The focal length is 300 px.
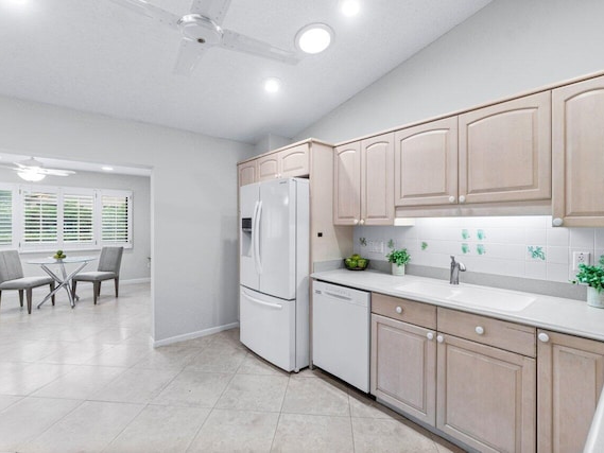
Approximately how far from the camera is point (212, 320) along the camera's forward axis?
370cm

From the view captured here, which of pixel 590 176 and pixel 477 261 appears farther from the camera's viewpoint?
pixel 477 261

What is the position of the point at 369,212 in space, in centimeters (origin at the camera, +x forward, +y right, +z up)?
(261, 60, 12)

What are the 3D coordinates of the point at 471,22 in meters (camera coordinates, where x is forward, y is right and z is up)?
(2.29, 1.32, 1.58)

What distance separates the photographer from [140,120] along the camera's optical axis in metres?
3.14

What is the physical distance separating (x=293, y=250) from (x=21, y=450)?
2.15 metres

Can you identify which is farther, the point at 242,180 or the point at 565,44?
the point at 242,180

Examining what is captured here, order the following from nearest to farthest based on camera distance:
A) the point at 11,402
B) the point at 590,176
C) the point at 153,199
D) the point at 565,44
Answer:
the point at 590,176 → the point at 565,44 → the point at 11,402 → the point at 153,199

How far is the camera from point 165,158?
332 centimetres

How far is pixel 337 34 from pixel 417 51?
81 centimetres

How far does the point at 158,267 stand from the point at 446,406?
2947 millimetres

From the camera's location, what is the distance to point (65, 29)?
1988 mm

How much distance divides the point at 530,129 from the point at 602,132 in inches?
12.3

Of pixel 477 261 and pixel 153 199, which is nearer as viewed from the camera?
pixel 477 261

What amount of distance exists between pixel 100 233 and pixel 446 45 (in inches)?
280

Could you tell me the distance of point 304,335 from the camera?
2767mm

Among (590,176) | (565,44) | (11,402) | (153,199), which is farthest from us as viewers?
(153,199)

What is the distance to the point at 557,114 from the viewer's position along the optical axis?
5.35ft

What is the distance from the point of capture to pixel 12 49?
2095mm

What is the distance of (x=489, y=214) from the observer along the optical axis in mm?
1905

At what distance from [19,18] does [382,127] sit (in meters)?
2.75

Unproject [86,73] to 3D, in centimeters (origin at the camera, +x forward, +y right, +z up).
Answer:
(239, -172, 122)

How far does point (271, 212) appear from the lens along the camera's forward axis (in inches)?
111
